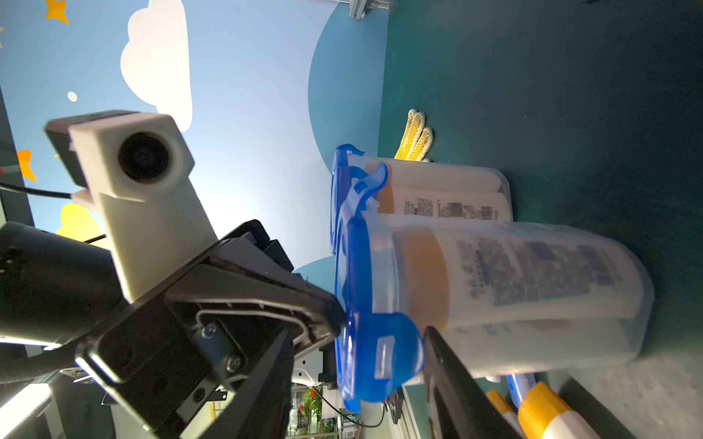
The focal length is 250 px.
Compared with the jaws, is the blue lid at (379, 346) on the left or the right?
Right
